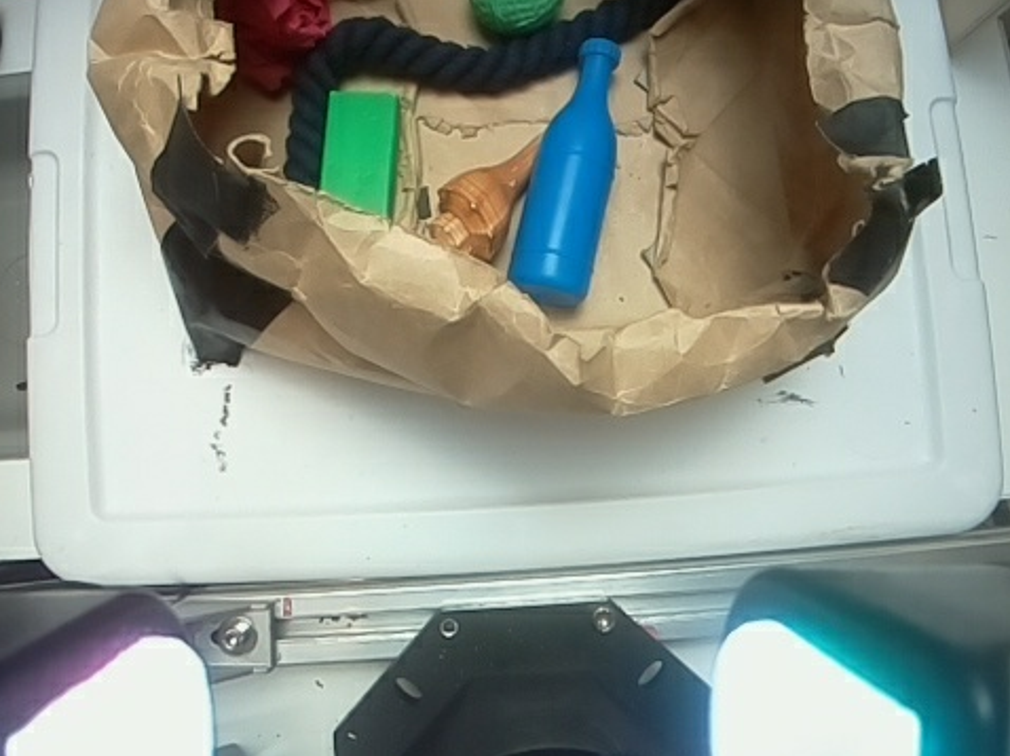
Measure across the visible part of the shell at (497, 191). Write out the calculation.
Real size ~ 2.8 cm
Edges: (456, 175), (520, 201)
Size in the image = sqrt((520 - 456)**2 + (201 - 175)**2) = 69 px
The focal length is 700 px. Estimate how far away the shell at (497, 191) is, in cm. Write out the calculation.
Depth = focal length * real size / size in the image = 700 * 2.8 / 69 = 28.4 cm
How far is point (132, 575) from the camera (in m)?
0.29
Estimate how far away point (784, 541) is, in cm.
29.0
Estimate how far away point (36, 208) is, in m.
0.30
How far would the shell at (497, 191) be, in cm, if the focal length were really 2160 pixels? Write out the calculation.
Depth = focal length * real size / size in the image = 2160 * 2.8 / 69 = 87.7 cm
